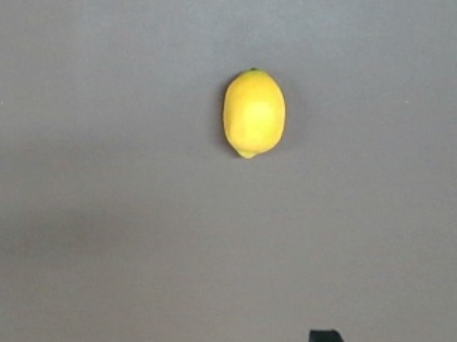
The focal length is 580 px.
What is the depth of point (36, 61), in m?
0.620
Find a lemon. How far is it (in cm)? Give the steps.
Pixel: (254, 106)
Edges: (253, 69), (253, 156)
Apparent span = 156 − 69 = 87 px
Physical span ≈ 8.8 cm
Distance from the camera = focal length × physical span / apparent span = 580 × 8.8 / 87 = 58.7 cm
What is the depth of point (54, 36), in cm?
61.7
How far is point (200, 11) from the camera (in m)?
0.618
